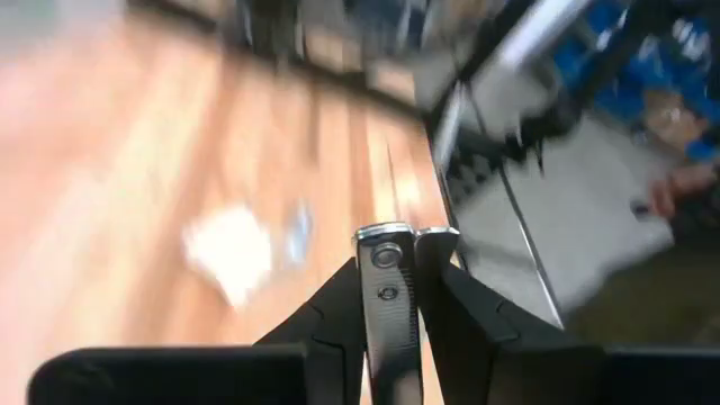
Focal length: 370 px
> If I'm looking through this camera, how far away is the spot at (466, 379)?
About 0.073 m
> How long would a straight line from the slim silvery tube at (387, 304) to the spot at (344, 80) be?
About 0.667 m
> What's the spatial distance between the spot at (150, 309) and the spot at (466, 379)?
About 0.326 m
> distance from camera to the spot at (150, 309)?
About 0.318 m
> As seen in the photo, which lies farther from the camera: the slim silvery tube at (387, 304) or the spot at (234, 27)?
The spot at (234, 27)
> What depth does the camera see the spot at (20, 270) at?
About 0.291 m
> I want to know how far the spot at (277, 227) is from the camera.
About 0.434 m
